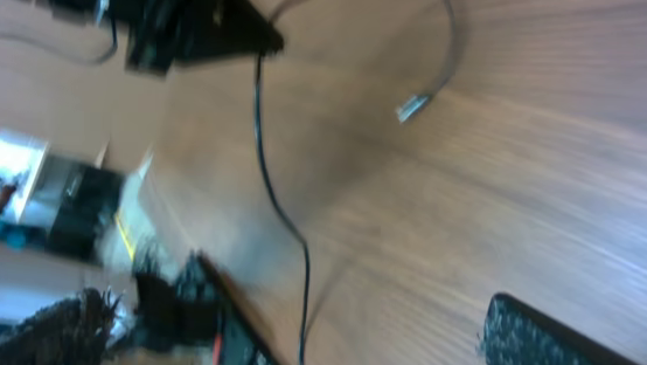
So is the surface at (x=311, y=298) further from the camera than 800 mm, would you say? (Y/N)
N.
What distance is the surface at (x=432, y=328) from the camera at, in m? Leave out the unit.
0.349
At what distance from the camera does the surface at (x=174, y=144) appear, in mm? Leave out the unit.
869
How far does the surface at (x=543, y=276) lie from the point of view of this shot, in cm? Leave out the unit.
29.9
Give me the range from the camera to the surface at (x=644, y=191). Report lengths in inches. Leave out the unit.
10.7
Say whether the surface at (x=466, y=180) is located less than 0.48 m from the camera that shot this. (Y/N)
Y.
